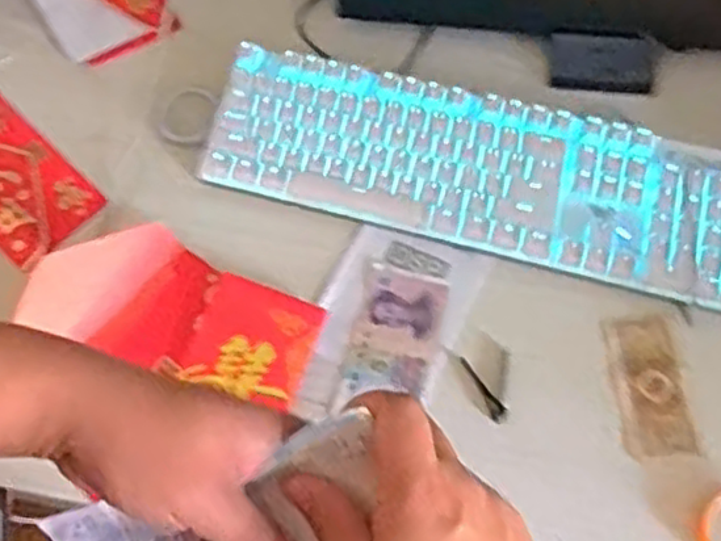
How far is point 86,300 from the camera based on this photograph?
637mm

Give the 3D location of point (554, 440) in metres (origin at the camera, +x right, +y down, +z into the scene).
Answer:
(0.139, 0.121, 0.601)

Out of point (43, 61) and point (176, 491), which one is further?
point (43, 61)

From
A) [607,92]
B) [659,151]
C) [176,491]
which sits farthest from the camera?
[607,92]

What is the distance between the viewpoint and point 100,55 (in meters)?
0.746

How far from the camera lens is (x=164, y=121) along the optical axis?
27.69 inches

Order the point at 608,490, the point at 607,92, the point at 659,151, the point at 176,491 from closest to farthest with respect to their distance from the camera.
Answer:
the point at 176,491 → the point at 608,490 → the point at 659,151 → the point at 607,92

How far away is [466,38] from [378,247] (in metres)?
0.221

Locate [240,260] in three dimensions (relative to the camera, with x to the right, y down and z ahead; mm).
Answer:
(-94, -8, 664)

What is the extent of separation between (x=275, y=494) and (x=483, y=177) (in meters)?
0.358

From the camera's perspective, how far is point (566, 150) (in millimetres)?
644

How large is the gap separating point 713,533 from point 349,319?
0.290 meters

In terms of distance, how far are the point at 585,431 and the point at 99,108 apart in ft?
1.547

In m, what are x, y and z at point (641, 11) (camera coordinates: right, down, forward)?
(0.363, -0.335, 1.077)

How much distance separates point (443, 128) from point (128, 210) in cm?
26.2

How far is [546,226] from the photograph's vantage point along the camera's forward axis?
0.634 m

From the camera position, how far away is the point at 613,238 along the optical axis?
2.059 ft

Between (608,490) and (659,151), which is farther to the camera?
(659,151)

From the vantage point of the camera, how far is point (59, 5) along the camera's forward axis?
764mm

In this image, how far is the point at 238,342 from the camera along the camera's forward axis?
61.6 centimetres

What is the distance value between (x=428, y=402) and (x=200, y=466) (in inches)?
12.13

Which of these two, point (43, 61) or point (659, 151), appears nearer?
point (659, 151)

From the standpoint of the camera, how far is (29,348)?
1.110ft
